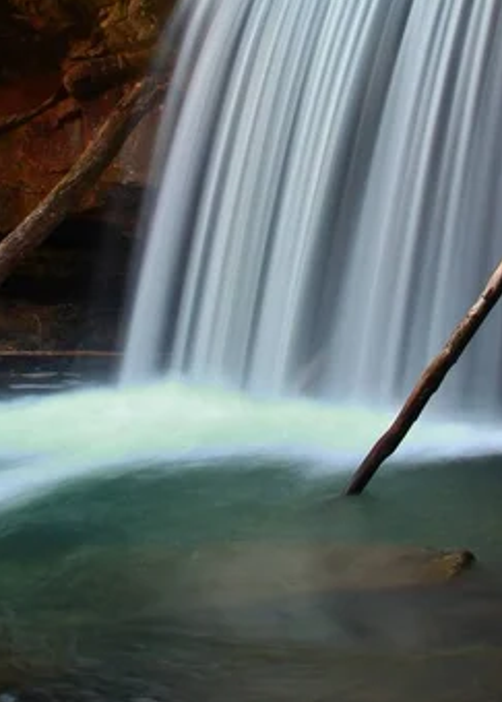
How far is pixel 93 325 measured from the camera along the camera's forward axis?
41.4 feet

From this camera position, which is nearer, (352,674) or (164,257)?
(352,674)

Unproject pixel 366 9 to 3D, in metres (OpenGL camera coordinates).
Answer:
(0.96, 2.84, -8.68)

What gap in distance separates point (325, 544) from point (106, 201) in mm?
7032

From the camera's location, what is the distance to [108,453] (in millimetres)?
7191

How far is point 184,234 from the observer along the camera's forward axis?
1006 centimetres

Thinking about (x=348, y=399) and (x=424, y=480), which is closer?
(x=424, y=480)

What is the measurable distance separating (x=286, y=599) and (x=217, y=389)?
17.8ft

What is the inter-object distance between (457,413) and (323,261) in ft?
5.28

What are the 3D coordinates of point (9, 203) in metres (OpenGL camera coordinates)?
(-2.68, 1.64, -11.87)

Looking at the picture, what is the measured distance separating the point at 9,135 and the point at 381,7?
197 inches

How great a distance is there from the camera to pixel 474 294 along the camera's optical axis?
7.89 meters

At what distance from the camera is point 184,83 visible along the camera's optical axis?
33.4ft

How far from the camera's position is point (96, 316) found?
12598mm

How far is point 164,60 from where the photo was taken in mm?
10306

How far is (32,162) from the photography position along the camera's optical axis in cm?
1167

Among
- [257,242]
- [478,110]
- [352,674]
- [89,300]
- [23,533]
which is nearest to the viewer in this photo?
[352,674]

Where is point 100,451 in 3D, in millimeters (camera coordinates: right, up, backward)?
(-1009, -666, -7291)

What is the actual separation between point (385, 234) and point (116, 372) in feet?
12.9

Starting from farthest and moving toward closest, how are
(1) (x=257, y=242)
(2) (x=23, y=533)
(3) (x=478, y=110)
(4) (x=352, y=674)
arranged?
(1) (x=257, y=242)
(3) (x=478, y=110)
(2) (x=23, y=533)
(4) (x=352, y=674)

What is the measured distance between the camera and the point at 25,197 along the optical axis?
11778 millimetres

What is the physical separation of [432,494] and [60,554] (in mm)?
2036

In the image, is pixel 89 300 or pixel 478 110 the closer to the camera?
pixel 478 110
